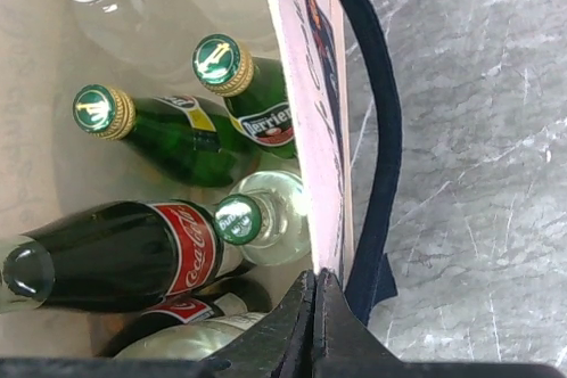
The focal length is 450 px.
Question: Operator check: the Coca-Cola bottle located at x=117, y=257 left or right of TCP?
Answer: left

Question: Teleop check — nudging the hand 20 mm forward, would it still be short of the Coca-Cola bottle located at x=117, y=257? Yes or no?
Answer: yes

